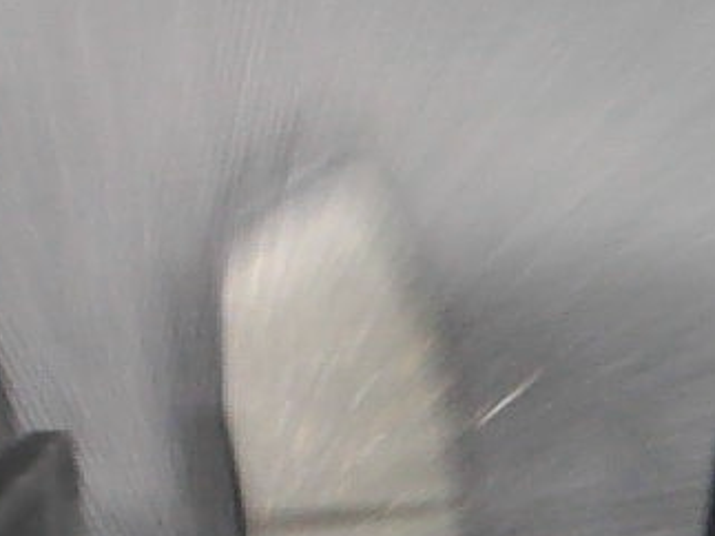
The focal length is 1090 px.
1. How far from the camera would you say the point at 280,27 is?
175 mm.
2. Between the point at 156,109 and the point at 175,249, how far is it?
23 mm.
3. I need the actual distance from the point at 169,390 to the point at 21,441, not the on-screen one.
66 mm.
